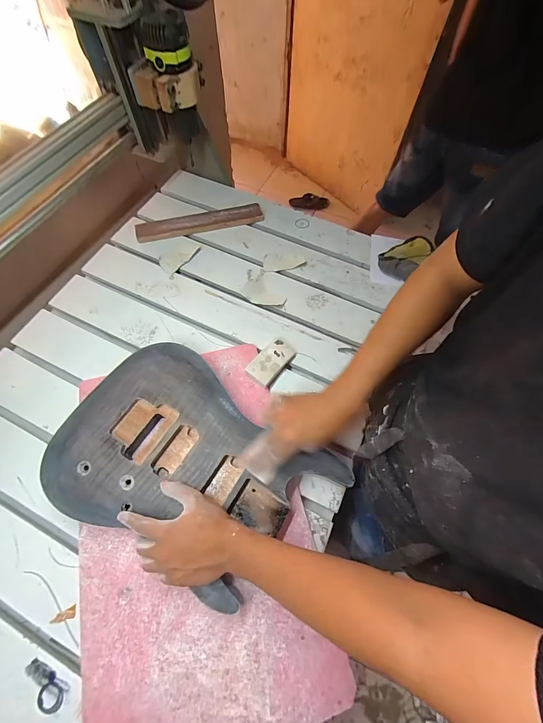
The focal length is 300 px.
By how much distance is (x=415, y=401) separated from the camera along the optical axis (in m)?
0.378

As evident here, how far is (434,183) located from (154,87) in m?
1.014

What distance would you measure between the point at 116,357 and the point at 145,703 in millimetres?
504

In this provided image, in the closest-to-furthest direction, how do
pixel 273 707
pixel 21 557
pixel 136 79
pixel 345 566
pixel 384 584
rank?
pixel 384 584 < pixel 345 566 < pixel 273 707 < pixel 21 557 < pixel 136 79

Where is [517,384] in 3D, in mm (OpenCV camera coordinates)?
(201, 19, 246)

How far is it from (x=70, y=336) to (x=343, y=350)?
551 millimetres

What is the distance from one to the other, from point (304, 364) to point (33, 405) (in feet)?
1.651

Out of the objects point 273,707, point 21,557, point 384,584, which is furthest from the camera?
point 21,557

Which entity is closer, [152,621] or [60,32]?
[152,621]

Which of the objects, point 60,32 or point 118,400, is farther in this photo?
point 60,32

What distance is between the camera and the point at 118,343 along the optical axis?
60.2 centimetres

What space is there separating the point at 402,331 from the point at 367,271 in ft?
1.129

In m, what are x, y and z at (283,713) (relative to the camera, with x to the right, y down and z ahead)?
(0.015, 0.441, 0.376)

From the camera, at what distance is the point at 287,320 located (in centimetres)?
63.5

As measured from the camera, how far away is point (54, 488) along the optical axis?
448mm

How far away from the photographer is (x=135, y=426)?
489 millimetres

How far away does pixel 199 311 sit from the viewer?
635 mm

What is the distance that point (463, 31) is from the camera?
86.3 cm

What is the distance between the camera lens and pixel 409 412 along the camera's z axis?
39.1 cm

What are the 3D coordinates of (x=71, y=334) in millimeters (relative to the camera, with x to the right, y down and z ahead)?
(-404, -55, 608)

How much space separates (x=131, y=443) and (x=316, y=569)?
331mm

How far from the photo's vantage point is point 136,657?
39.4 centimetres

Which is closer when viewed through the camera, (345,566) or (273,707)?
(345,566)
